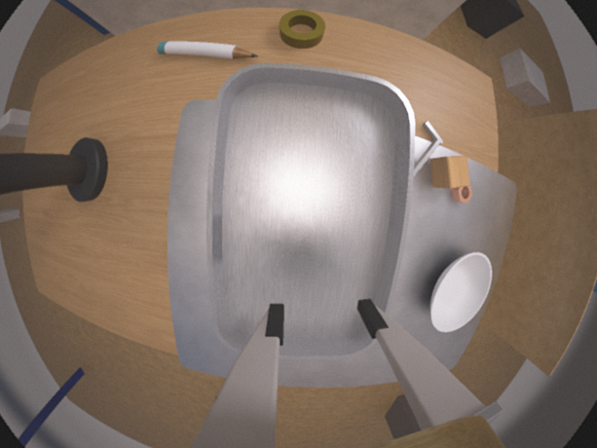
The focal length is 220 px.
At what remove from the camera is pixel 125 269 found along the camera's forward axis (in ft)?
0.754

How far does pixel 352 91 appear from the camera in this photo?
204 millimetres

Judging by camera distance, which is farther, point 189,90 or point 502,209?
point 502,209

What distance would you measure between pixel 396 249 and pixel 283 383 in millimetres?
259

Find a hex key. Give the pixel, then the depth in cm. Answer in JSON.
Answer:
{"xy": [429, 148], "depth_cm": 21.6}

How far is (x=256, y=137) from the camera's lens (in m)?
0.209

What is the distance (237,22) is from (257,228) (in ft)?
0.857

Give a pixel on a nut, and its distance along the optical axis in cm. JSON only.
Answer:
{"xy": [465, 193], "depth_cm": 23.0}

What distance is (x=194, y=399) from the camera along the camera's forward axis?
138.5cm

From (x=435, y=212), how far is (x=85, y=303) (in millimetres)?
575

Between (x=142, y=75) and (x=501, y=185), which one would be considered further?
(x=501, y=185)

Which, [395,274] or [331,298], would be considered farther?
[331,298]

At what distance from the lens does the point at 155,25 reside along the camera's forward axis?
0.169 m

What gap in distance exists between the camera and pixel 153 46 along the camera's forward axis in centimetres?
17.7

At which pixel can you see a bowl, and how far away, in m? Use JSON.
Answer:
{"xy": [461, 291], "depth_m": 0.259}

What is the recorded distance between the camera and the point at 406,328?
26.7 cm

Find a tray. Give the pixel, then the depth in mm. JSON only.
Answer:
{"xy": [307, 205], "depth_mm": 225}

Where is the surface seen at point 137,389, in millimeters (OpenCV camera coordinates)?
(-1672, 1741, 1366)

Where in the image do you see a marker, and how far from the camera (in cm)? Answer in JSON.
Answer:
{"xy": [204, 50], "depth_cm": 17.4}

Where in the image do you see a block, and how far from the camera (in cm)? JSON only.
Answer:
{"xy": [450, 171], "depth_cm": 19.3}

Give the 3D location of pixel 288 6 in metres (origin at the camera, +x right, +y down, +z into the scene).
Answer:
(-0.021, -0.546, 0.352)

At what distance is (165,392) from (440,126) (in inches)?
100.59

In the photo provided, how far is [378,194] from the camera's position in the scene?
0.227 meters
